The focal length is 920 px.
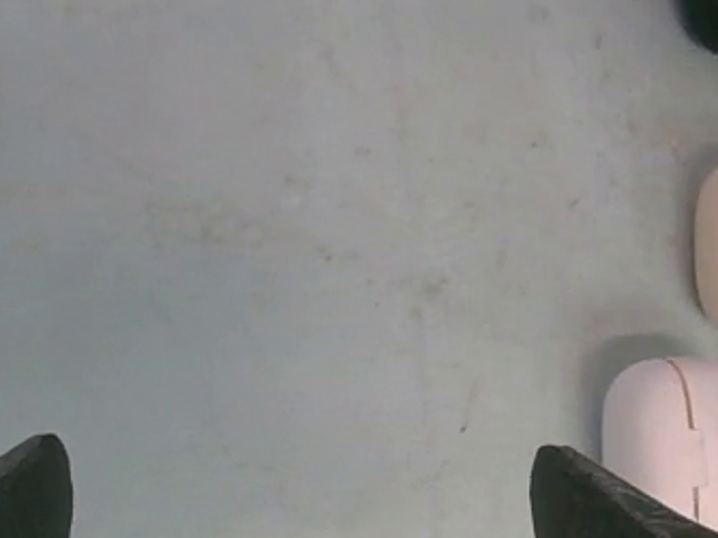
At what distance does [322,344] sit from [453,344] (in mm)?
37

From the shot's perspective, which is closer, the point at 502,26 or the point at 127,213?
the point at 127,213

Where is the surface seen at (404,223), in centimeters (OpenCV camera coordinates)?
(1.1, -1.1, 24.2)

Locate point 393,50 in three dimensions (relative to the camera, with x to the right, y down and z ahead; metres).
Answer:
(0.009, -0.057, 0.251)

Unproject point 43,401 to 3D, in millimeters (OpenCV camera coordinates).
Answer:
(-69, 29, 197)

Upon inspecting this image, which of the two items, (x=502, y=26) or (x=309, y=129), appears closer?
(x=309, y=129)

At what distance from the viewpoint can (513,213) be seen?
0.257m

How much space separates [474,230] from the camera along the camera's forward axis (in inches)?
9.89

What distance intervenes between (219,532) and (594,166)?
14.9cm

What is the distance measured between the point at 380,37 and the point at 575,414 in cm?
11.4

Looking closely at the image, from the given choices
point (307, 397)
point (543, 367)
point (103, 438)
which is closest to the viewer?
point (103, 438)

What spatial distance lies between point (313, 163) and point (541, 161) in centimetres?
6.9

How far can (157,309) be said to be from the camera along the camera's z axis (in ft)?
0.694

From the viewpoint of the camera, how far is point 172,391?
8.23 inches

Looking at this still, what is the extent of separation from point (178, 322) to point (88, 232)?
2.9cm

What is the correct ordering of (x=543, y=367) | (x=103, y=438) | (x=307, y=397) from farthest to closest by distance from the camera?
(x=543, y=367) → (x=307, y=397) → (x=103, y=438)

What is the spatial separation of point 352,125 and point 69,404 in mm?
100

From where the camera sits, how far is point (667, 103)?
0.944ft

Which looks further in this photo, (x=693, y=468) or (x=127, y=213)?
(x=693, y=468)

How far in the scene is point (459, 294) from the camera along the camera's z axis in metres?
0.245

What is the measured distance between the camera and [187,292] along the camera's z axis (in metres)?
0.215

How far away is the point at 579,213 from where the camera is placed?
0.875 ft

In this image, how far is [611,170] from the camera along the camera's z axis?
27.4 centimetres
